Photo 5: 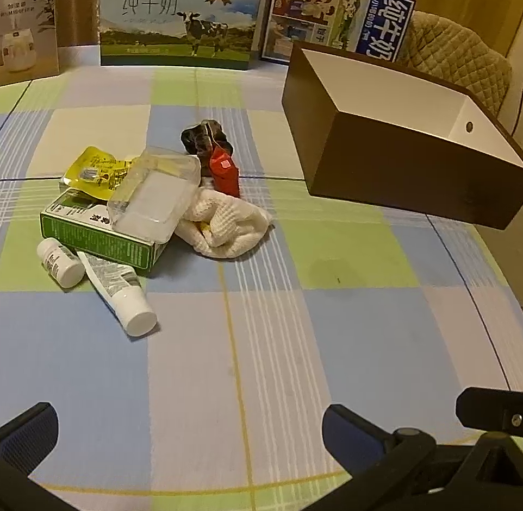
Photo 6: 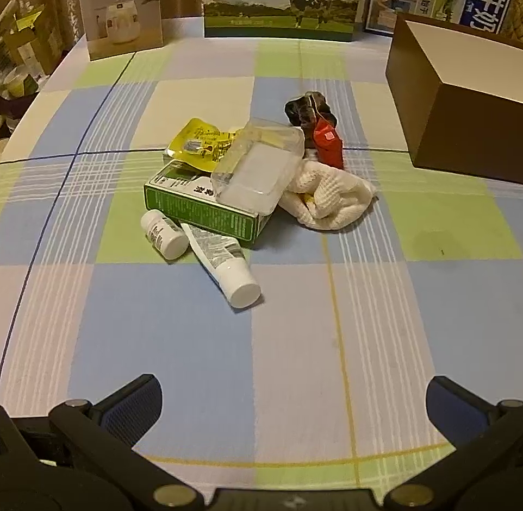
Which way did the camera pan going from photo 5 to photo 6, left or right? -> left
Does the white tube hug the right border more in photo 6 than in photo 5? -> yes
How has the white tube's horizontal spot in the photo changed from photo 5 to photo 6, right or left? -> right
